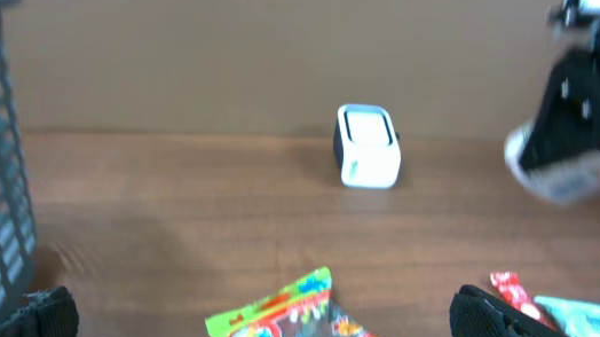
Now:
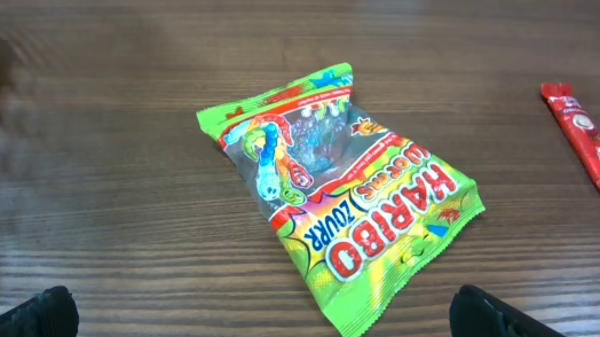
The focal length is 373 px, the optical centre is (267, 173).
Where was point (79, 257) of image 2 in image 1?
out of view
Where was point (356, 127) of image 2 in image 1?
[336, 327]
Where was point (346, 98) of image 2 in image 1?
[326, 300]
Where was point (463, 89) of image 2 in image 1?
[426, 282]
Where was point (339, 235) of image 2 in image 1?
out of view
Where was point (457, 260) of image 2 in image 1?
out of view
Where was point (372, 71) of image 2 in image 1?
[349, 268]
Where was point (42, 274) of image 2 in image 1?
out of view
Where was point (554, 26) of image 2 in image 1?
[497, 218]
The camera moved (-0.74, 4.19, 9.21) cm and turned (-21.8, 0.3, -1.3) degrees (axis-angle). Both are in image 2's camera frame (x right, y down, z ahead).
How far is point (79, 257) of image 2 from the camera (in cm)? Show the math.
In image 1: out of view, so can't triangulate
Depth: about 23.2 cm
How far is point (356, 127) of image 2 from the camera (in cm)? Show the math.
In image 1: (336, 327)
Lens distortion: small
With the camera's turn undone = (336, 327) rotated by (21.8, -0.3, 1.3) degrees = (327, 178)
Shift in y = 178 - 127 = 51 px
Pixels from centre = 178 - 173 = 5 px
Depth = (focal length * move down - pixels from centre * move ahead) / shift = (373 * 4.19 - 5 * 9.21) / 51 = (1562.87 - 46.05) / 51 = 1516.82 / 51 = 29.7 cm
